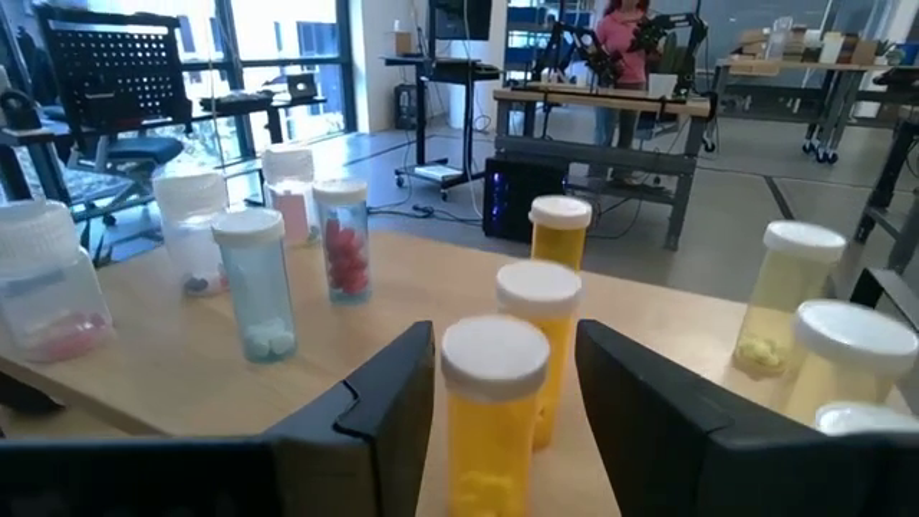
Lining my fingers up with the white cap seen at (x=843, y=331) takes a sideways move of 8.8 cm right.
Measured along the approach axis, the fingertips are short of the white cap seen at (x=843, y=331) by 1.1 cm.
